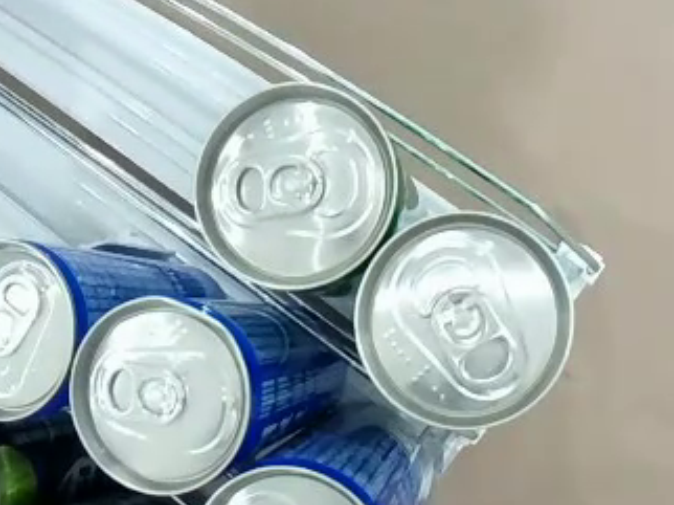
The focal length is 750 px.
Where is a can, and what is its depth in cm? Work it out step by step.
Pixel: (185, 386)
Edges: (152, 299), (249, 460)
Apparent span = √((249 − 152)² + (460 − 299)²) = 188 px
True span ≈ 4.9 cm
Distance from the camera = focal length × true span ÷ apparent span = 750 × 4.9 ÷ 188 = 19.5 cm
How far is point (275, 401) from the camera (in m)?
0.21
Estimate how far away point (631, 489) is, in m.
0.30
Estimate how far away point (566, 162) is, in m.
0.30
